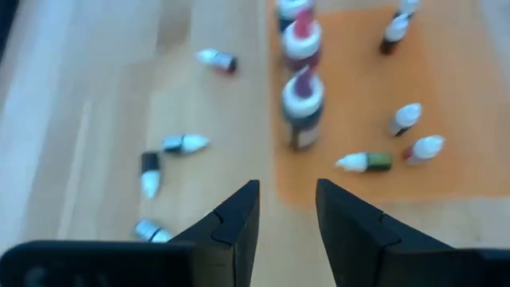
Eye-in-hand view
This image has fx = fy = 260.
Would you mind estimating how wide the tiny white-capped bottle at x=408, y=115 is?
A) 39 millimeters
B) 169 millimeters
C) 18 millimeters
D) 81 millimeters

C)

Please tell me the depth of the tiny white-capped bottle at x=408, y=115 as seen from the camera.
A) 159 millimeters
B) 230 millimeters
C) 483 millimeters
D) 333 millimeters

B)

